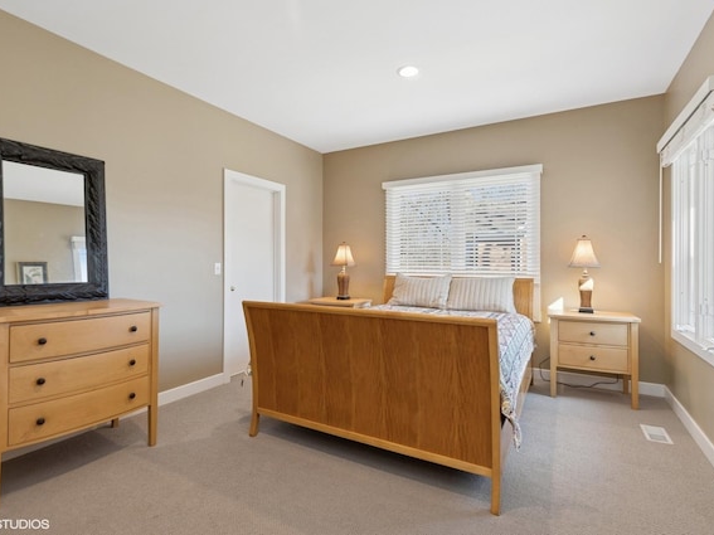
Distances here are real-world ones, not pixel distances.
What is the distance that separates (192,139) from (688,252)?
3.98 meters

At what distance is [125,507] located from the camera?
179cm

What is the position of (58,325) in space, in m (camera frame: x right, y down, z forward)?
(-1.56, 0.30, 1.96)

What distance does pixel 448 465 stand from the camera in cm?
190

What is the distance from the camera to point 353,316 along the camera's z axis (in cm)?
210

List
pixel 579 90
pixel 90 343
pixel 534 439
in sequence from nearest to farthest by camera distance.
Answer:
pixel 90 343, pixel 534 439, pixel 579 90

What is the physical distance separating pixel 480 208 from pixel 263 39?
104 inches

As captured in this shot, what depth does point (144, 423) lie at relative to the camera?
9.02ft

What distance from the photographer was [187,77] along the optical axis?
302cm

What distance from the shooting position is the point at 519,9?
2241mm

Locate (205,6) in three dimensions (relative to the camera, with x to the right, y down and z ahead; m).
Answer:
(-0.88, -1.52, 2.21)

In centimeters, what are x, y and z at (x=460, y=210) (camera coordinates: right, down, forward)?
(112, -62, 421)

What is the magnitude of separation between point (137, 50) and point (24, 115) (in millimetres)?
843

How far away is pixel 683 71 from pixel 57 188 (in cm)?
448

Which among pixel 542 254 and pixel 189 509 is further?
pixel 542 254

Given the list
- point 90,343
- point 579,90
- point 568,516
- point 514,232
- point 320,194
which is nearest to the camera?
point 568,516

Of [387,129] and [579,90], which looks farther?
[387,129]

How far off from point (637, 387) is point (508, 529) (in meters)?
2.09

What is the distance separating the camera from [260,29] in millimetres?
2424

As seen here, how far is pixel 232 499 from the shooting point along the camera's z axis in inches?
73.6

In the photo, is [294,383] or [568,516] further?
[294,383]

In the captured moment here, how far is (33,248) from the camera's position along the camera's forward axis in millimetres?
2324

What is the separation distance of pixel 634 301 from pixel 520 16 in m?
2.61
